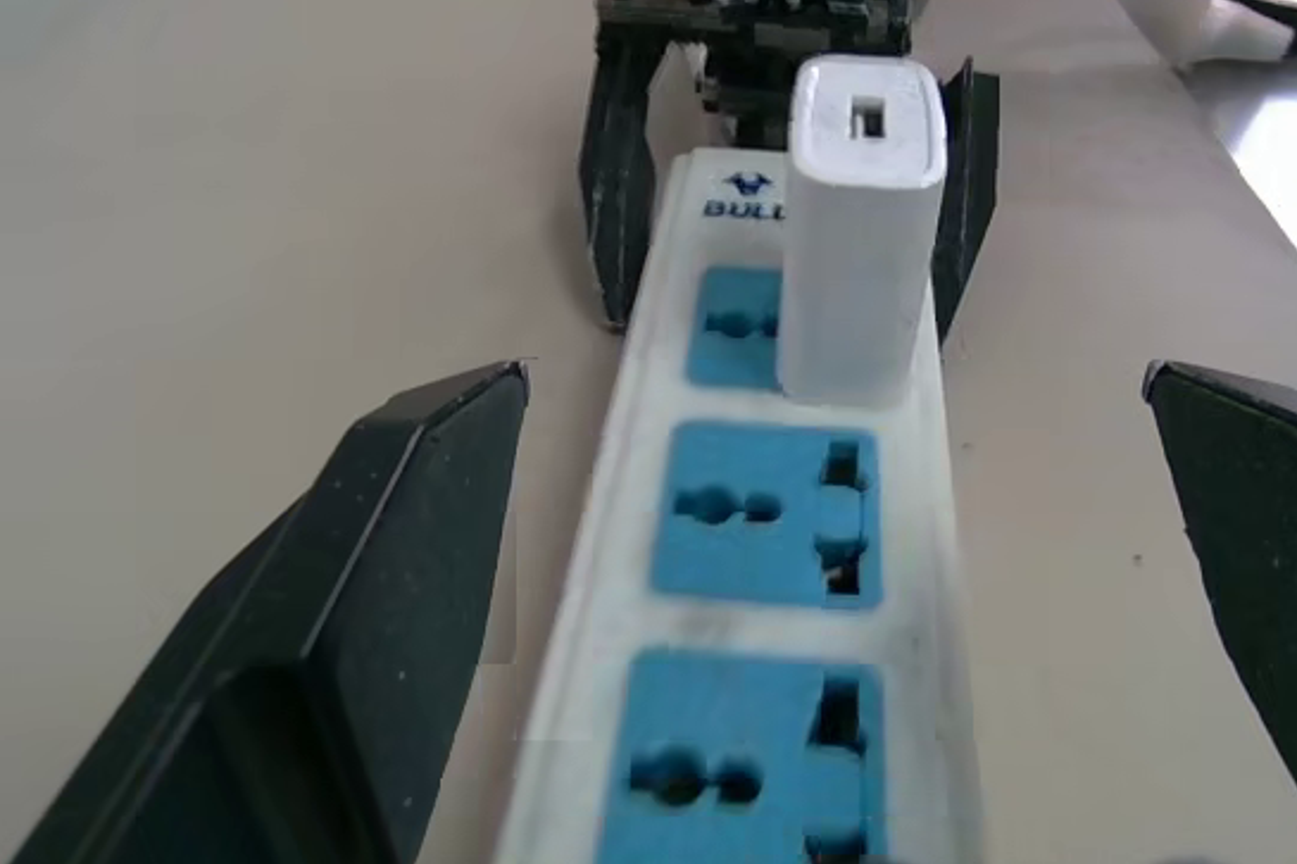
object width the charger @ x=855, y=241 = 2 cm.
true length of the charger @ x=855, y=241 = 6 cm.
